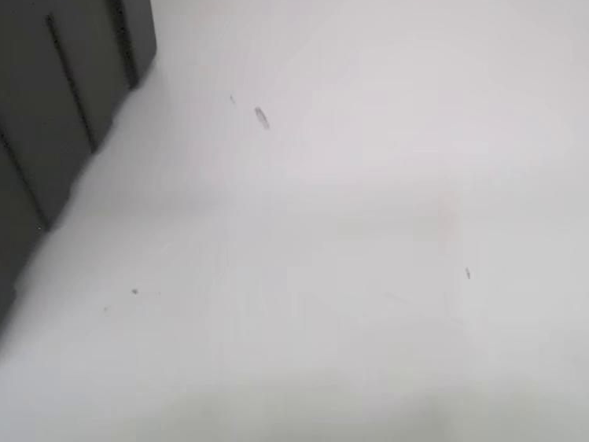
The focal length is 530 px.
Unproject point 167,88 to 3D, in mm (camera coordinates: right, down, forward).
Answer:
(-60, -60, 270)

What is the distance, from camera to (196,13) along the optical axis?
32.0 centimetres

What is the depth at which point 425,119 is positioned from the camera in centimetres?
25.8

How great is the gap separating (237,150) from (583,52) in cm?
22.4

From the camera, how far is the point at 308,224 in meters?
0.214

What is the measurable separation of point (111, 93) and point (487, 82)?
18.8 cm

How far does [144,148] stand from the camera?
24.2cm

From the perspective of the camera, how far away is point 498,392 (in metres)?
0.168

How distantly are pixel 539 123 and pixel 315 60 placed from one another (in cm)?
12.1

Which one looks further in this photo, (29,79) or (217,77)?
(217,77)

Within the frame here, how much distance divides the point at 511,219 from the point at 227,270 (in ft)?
0.391

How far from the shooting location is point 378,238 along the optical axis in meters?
0.209

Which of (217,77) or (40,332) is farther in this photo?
(217,77)

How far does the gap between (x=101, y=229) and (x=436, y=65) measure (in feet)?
0.626

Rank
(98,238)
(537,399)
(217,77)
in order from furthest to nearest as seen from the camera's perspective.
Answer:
(217,77) → (98,238) → (537,399)

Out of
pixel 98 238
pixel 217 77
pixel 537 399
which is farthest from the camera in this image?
pixel 217 77

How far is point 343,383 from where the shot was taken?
0.171 m

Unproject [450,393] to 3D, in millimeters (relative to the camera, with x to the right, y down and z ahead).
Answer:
(52, 53, 168)

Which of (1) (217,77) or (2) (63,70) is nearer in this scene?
(2) (63,70)

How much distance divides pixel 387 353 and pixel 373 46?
7.26 inches

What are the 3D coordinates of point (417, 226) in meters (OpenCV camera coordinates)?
(0.051, 0.002, 0.213)

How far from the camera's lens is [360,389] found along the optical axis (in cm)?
16.9

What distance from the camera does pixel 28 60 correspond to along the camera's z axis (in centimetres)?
16.6
